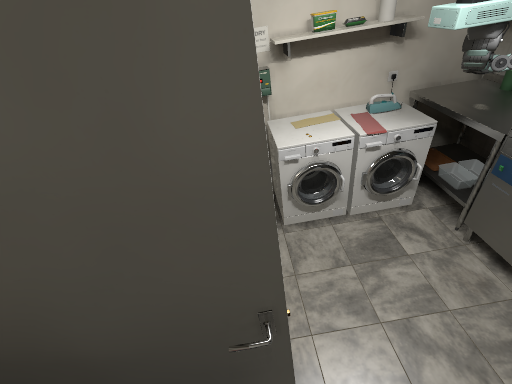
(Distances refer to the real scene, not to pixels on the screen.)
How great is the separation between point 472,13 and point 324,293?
5.804 feet

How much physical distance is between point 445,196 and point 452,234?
51.7 centimetres

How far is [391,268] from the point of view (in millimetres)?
1944

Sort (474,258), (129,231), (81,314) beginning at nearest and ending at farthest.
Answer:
1. (129,231)
2. (81,314)
3. (474,258)

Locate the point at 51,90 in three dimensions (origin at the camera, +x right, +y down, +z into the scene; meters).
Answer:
(-0.257, -0.127, 0.320)

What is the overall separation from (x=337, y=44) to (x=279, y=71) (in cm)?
50.8

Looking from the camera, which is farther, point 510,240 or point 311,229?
point 311,229

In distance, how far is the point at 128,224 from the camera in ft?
1.514

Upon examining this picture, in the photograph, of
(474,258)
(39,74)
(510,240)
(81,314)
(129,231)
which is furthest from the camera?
(474,258)

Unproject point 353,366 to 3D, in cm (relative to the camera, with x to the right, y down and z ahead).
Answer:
(56.8, 101.6, 148.3)

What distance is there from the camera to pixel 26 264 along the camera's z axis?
48.2 centimetres

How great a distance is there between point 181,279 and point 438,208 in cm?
258.1

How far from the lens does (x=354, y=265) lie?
200.7 cm

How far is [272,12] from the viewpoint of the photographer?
190.2 cm

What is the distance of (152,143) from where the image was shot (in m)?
0.379

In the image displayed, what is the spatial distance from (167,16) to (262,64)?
6.590ft

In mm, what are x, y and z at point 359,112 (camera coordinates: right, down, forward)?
(909, -698, 2236)

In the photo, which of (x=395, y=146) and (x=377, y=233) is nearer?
(x=395, y=146)

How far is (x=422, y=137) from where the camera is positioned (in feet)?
6.521

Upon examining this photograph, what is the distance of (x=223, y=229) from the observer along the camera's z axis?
503mm

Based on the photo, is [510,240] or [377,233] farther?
[377,233]

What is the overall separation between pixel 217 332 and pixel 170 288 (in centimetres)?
25.5

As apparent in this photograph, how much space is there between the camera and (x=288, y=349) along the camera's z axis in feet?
2.892
